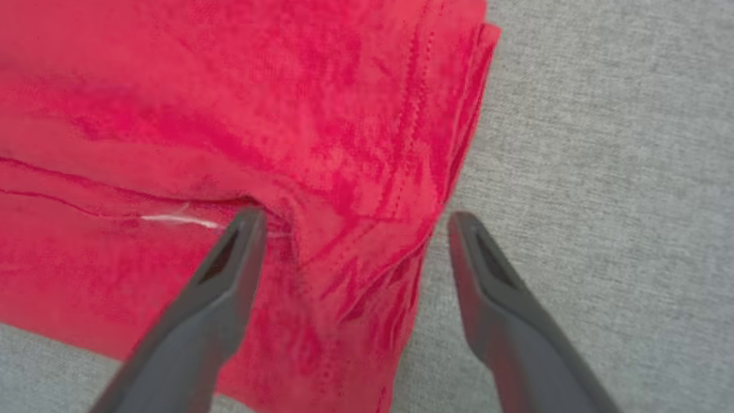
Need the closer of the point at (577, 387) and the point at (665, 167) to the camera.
the point at (577, 387)

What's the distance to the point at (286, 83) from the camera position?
approximately 14.3 cm

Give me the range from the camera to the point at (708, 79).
approximately 14.4 cm

